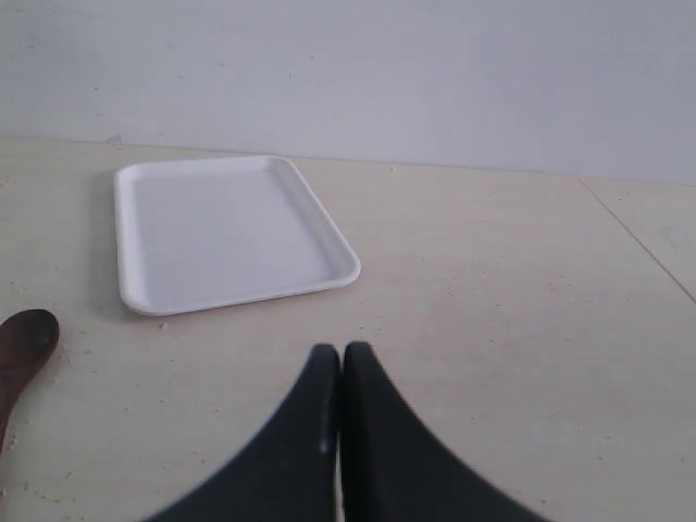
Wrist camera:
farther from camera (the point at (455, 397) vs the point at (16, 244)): The point at (16, 244).
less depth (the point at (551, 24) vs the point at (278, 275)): The point at (278, 275).
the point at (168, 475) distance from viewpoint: 11.7 inches.
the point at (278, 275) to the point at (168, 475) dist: 7.7 inches.
